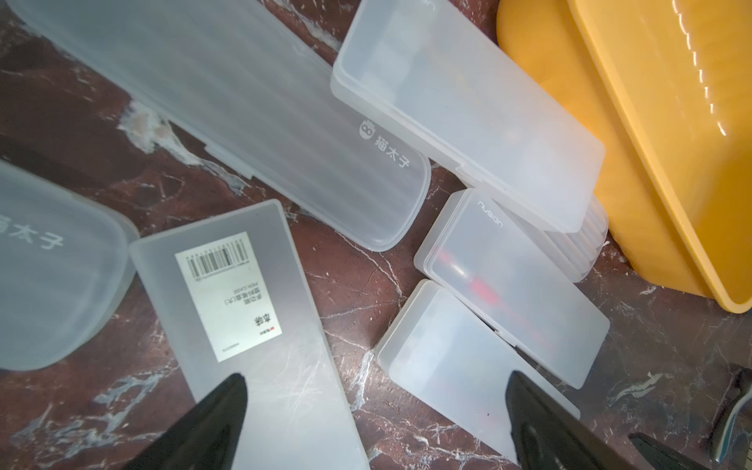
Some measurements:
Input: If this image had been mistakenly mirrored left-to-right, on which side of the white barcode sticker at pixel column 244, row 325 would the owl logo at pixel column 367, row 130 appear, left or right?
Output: left
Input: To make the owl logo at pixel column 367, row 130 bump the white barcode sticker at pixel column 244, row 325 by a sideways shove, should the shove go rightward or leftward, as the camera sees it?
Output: leftward
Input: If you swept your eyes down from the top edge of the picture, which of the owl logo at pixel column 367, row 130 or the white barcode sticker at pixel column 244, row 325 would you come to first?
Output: the owl logo
